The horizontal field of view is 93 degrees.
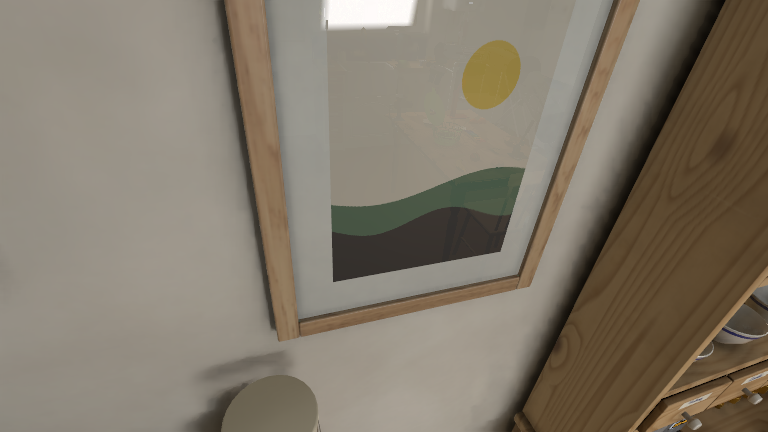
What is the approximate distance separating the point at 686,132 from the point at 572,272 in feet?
0.992

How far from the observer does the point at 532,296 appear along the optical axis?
69.9 cm

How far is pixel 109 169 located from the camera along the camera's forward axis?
1.132 feet

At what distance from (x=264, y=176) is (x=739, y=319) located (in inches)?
34.92

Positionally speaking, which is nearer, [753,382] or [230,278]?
[230,278]

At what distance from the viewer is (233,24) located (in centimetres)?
29.1

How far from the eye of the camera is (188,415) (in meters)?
0.573

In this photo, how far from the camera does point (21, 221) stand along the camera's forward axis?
0.346 m

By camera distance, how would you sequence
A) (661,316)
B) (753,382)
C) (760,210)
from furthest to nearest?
1. (753,382)
2. (661,316)
3. (760,210)

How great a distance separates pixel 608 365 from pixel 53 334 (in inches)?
32.93

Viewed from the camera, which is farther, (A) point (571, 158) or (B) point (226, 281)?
(A) point (571, 158)

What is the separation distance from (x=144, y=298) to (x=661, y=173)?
712mm

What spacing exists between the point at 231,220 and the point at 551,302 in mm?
622

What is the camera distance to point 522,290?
26.65 inches

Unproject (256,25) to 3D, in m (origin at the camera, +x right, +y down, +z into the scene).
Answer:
(-0.103, -0.154, 0.296)

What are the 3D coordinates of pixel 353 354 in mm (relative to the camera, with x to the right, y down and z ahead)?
(-52, 234, 621)

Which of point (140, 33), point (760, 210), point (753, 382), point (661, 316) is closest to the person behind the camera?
point (140, 33)

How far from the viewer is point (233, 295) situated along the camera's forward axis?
0.472 metres

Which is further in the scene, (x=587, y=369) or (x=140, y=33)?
(x=587, y=369)

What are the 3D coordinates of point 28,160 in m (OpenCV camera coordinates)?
(-0.311, -0.049, 0.321)

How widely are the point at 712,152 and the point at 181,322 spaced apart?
71.4 cm

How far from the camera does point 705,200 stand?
48.5cm

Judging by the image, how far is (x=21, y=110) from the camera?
30.0 cm
